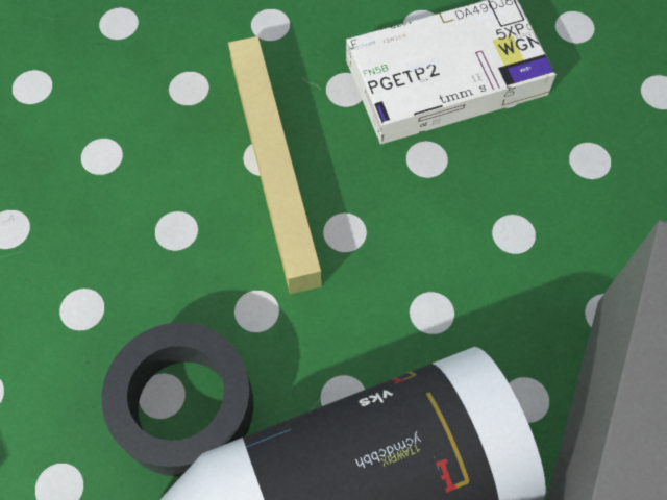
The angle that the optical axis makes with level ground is 66°.
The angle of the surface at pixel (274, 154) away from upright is 90°.
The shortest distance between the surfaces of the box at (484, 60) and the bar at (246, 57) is 34 mm.
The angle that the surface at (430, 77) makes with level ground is 0°.
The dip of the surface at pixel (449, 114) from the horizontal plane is 90°.
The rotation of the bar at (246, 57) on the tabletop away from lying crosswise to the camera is 76°.
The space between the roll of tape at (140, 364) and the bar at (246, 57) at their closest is 31 mm.
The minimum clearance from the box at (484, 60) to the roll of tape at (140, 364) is 102 mm.
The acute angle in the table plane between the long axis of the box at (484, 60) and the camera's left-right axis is 19°.
